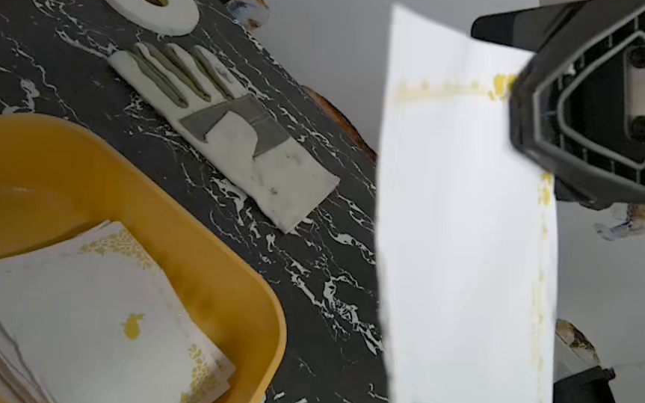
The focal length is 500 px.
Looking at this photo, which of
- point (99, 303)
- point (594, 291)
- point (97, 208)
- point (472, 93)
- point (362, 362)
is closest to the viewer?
point (472, 93)

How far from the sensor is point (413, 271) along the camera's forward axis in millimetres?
86

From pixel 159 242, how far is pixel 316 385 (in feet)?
0.566

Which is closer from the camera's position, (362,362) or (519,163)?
(519,163)

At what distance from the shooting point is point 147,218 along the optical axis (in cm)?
40.2

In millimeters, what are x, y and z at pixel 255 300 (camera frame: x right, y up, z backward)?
(-46, -67, -398)

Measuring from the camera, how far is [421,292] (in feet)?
0.287

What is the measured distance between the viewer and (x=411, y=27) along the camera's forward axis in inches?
3.36

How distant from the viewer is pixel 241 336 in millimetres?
404

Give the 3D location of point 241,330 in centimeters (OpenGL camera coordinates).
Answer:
(-5.6, -8.8, -40.4)

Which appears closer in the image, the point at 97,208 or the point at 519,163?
the point at 519,163

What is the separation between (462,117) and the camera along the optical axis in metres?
0.099

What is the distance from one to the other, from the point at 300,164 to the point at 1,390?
0.364 meters

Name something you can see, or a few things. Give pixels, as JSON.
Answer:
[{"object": "sheet", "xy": [465, 257]}]

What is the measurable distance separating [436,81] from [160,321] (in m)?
0.339

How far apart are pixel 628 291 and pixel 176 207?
0.611 m

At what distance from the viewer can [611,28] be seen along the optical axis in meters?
0.121

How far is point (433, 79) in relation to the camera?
9.1cm
